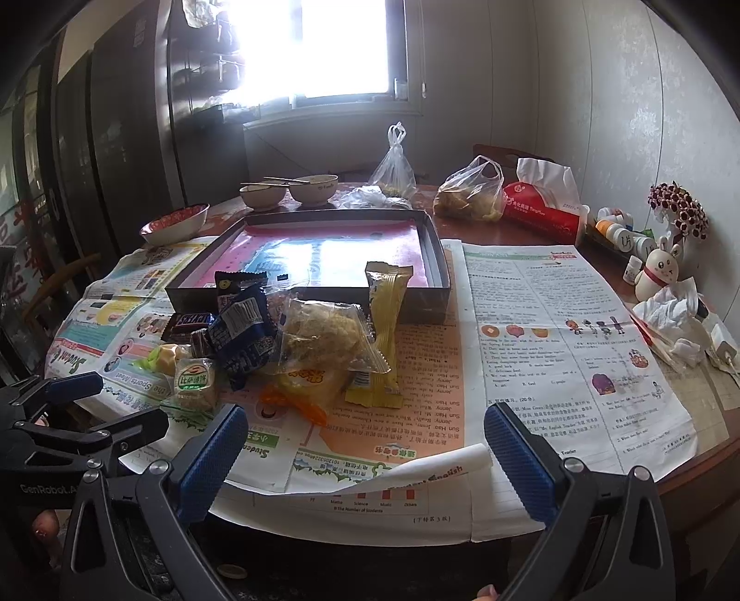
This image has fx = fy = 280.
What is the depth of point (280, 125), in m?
1.150
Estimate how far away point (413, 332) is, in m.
0.254
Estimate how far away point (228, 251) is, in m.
0.382
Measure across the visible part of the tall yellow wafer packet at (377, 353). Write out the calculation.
Real size: about 11.5 cm
Edges: (372, 406), (387, 263)
Apparent size = sqrt((387 - 372)^2 + (406 - 263)^2) = 144 px
